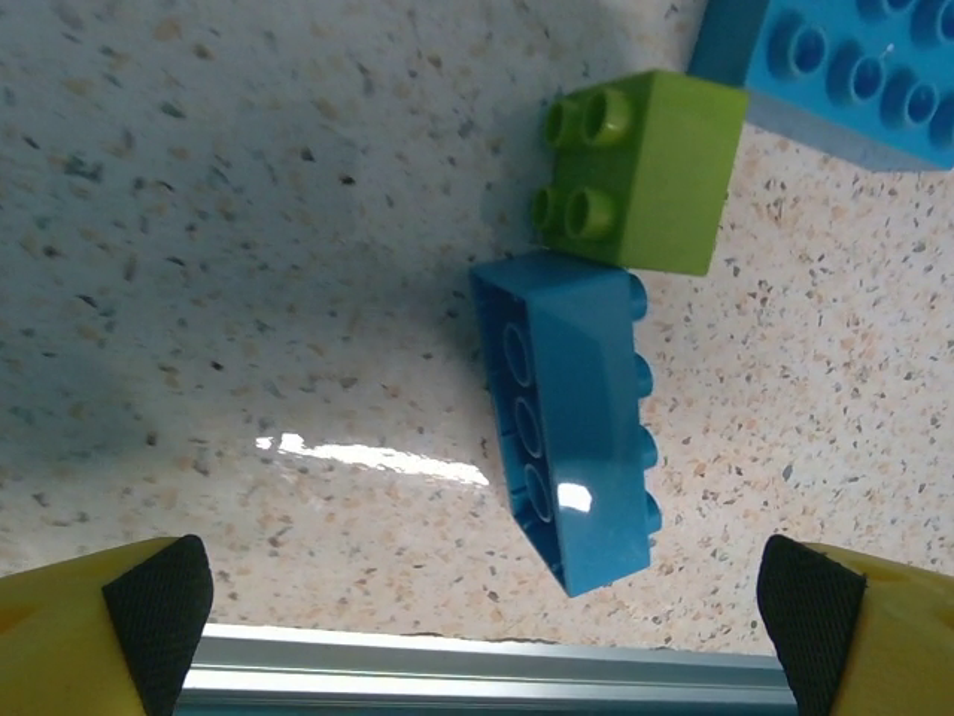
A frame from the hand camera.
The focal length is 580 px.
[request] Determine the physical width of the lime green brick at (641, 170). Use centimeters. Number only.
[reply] 3.5
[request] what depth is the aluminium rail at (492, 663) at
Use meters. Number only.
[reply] 0.154
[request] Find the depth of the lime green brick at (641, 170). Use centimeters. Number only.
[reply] 9.4
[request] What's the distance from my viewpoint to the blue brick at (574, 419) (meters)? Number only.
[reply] 0.104
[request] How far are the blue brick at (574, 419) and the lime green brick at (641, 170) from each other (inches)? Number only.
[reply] 1.7
